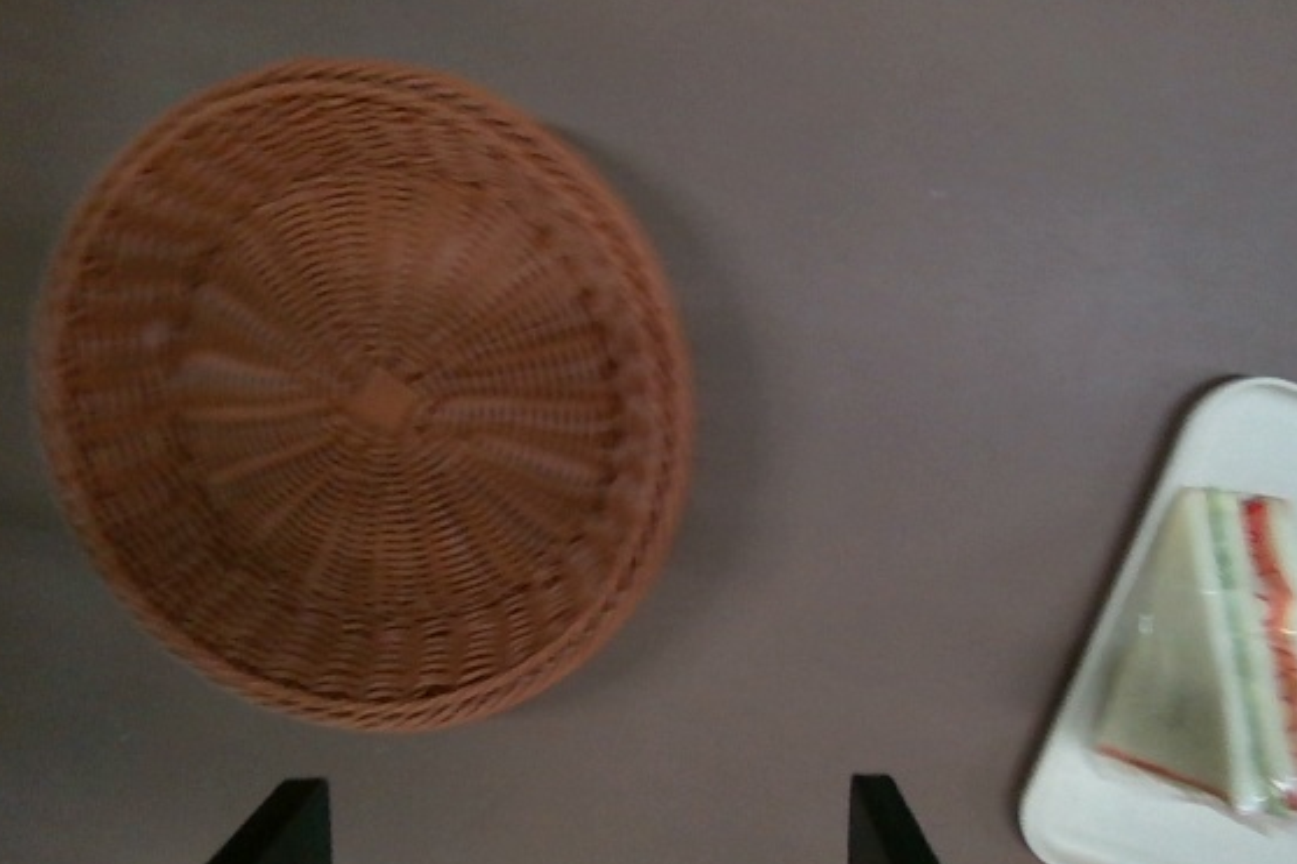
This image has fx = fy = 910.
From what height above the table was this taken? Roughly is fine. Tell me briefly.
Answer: It's 43 centimeters up.
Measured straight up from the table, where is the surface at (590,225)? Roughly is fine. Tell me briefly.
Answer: It's 6 centimeters up.
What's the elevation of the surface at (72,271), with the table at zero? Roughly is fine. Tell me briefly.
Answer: Its height is 5 centimeters.
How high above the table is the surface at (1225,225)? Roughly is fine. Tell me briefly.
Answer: Its height is 0 centimeters.
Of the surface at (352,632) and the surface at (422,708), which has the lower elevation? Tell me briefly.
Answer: It's the surface at (352,632).
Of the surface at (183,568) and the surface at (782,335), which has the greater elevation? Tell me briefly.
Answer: It's the surface at (183,568).
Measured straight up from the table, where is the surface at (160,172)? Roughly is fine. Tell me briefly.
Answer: Its height is 5 centimeters.
